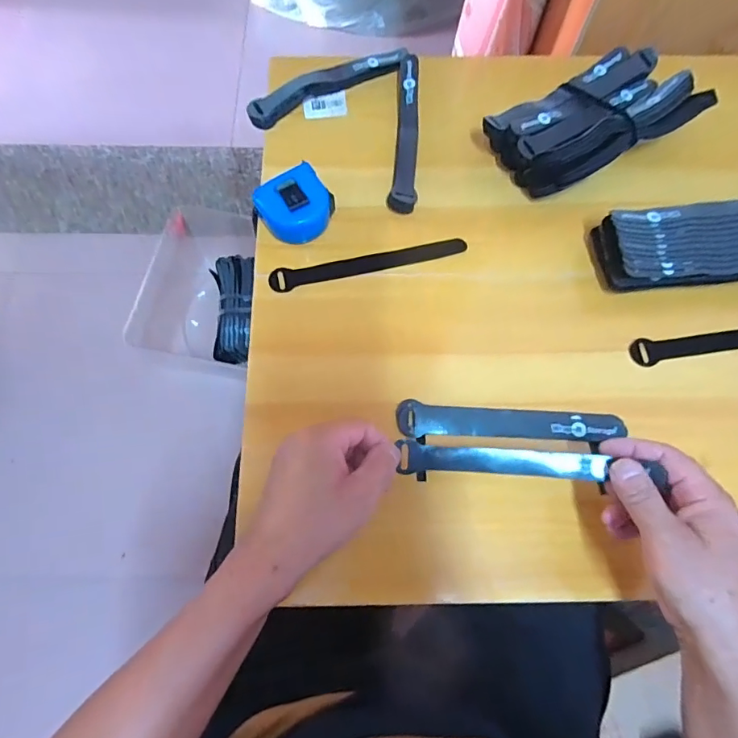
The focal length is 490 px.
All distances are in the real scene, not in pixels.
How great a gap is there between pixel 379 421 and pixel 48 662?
3.218 ft

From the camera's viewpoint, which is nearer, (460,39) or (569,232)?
(569,232)

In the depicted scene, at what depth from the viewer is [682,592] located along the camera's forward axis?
30.1 cm

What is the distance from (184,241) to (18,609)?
0.797 metres

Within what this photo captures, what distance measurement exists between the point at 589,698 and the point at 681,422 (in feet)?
0.882

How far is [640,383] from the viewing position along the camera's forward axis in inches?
18.72

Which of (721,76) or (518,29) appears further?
(518,29)

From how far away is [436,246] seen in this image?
0.504m

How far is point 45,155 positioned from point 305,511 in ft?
4.034

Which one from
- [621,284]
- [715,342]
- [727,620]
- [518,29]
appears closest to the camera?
[727,620]

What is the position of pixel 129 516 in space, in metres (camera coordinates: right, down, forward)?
(-0.528, 0.324, 1.069)

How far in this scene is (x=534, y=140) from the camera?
49.0 cm

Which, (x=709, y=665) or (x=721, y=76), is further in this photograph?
(x=721, y=76)

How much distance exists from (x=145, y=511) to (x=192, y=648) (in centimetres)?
88.7

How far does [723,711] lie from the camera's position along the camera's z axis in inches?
11.44

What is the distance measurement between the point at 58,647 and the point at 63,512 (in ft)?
0.842

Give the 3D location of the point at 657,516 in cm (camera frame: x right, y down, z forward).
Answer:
(19.1, 9.8, 32.2)

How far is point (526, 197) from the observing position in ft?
1.673

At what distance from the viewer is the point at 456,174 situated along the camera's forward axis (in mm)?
528

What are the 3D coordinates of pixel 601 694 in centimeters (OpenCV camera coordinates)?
(20.7, 29.0, 43.3)

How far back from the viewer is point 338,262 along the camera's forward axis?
0.502m

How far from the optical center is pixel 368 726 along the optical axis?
41.4cm

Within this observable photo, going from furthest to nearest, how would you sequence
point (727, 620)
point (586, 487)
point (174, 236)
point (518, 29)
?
1. point (174, 236)
2. point (518, 29)
3. point (586, 487)
4. point (727, 620)
